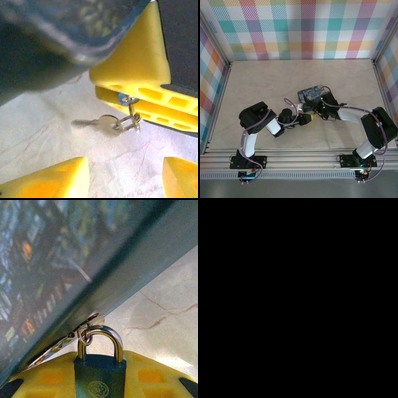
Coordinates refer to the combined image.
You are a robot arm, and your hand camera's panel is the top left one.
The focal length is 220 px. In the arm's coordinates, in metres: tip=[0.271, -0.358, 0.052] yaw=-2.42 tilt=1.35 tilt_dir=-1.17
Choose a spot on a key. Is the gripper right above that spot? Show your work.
Key: pixel (95, 121)
Going straight down, the gripper lands at: (125, 168)
Error right in the picture ~ 0.012 m, after correcting for the viewing angle (in raw pixels, the point is left of the landing spot)
Error up in the picture ~ 0.043 m
Picture right, in the arm's axes = (cos(yaw), sin(yaw)) = (cos(-2.42), sin(-2.42)) = (-0.751, -0.661)
Picture up, in the arm's axes = (-sin(yaw), cos(yaw)) = (0.661, -0.751)
Move = error right * picture right + error up * picture up = 0.012 * (-0.751, -0.661) + 0.043 * (0.661, -0.751) = (0.019, -0.040) m
Goal = tip + move = (0.271, -0.358) + (0.019, -0.040) = (0.290, -0.398) m
Distance to move = sqrt(0.019**2 + (-0.040)**2) = 0.044 m
Lined up (within 0.02 m)? 0.044 >= 0.02, so no
